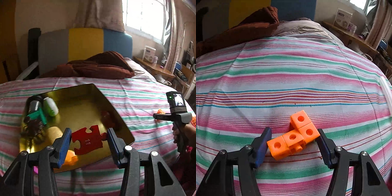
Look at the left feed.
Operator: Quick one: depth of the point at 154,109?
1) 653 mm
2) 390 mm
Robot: 2
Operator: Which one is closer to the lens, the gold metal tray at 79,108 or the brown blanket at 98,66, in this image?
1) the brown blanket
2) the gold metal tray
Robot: 2
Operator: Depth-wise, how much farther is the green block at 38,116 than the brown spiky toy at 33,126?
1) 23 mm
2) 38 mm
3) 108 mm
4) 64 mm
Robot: 2
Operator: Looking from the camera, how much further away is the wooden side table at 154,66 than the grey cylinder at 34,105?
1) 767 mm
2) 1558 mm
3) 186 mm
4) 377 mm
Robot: 1
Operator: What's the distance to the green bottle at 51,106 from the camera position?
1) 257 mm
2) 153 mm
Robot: 1
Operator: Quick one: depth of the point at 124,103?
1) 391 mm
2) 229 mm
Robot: 1
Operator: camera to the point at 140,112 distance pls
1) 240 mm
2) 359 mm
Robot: 2
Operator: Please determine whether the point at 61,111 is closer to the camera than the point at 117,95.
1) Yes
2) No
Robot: 1
